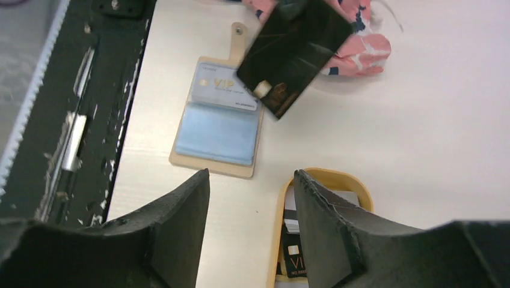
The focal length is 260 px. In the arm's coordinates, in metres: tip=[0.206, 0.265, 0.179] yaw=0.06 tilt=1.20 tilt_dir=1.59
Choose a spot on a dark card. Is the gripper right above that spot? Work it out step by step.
Dark card: at (305, 31)
Going straight down, the gripper lands at: (238, 203)
Error right in the image ≈ 0.034 m
Error up in the image ≈ 0.092 m
Image right, in the arm's axes = (cos(yaw), sin(yaw)) = (cos(0.06), sin(0.06)) = (0.998, 0.060)
Image up, in the arm's axes = (-sin(yaw), cos(yaw)) = (-0.060, 0.998)
Move = error right × image right + error up × image up = 0.034 × (0.998, 0.060) + 0.092 × (-0.060, 0.998) = (0.028, 0.094) m
Target = tip + move = (0.206, 0.265) + (0.028, 0.094) = (0.234, 0.359) m
Length of the move = √(0.028² + 0.094²) = 0.098 m
Lined up (within 0.02 m)? 0.098 ≥ 0.02, so no
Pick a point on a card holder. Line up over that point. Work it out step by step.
Card holder: at (218, 132)
Going straight down, the gripper lands at: (238, 203)
Error right in the image ≈ -0.028 m
Error up in the image ≈ 0.087 m
Image right, in the arm's axes = (cos(yaw), sin(yaw)) = (cos(0.06), sin(0.06)) = (0.998, 0.060)
Image up, in the arm's axes = (-sin(yaw), cos(yaw)) = (-0.060, 0.998)
Move = error right × image right + error up × image up = -0.028 × (0.998, 0.060) + 0.087 × (-0.060, 0.998) = (-0.033, 0.085) m
Target = tip + move = (0.206, 0.265) + (-0.033, 0.085) = (0.173, 0.350) m
Length of the move = √((-0.033)² + 0.085²) = 0.091 m
Lined up to begin with (within 0.02 m)? 0.091 ≥ 0.02, so no
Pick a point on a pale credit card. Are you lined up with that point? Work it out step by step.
Pale credit card: at (218, 89)
Going straight down, the gripper lands at: (238, 203)
Error right in the image ≈ -0.029 m
Error up in the image ≈ 0.146 m
Image right, in the arm's axes = (cos(yaw), sin(yaw)) = (cos(0.06), sin(0.06)) = (0.998, 0.060)
Image up, in the arm's axes = (-sin(yaw), cos(yaw)) = (-0.060, 0.998)
Move = error right × image right + error up × image up = -0.029 × (0.998, 0.060) + 0.146 × (-0.060, 0.998) = (-0.038, 0.144) m
Target = tip + move = (0.206, 0.265) + (-0.038, 0.144) = (0.168, 0.409) m
Length of the move = √((-0.038)² + 0.144²) = 0.149 m
Lined up (within 0.02 m)? 0.149 ≥ 0.02, so no
